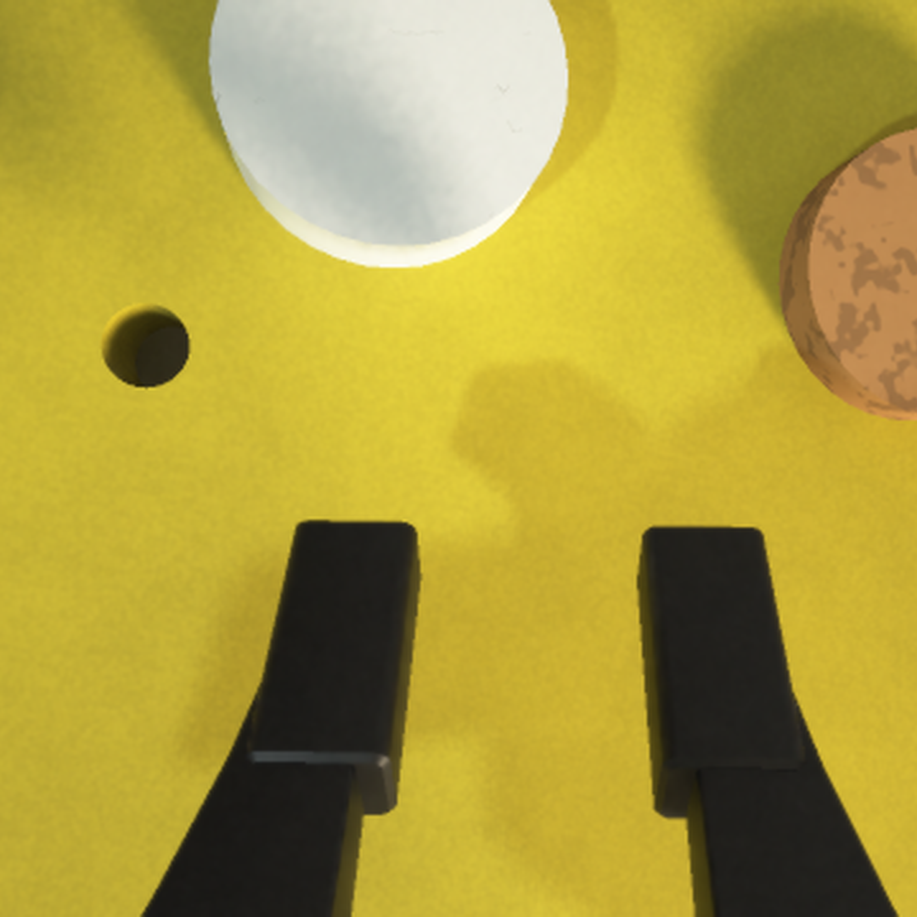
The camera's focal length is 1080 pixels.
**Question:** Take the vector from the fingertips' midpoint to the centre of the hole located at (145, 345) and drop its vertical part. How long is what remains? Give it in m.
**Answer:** 0.041

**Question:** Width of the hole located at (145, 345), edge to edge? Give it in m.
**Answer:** 0.009

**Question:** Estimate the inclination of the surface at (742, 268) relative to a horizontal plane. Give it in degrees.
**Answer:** 0

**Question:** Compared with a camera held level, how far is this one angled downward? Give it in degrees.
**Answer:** 84

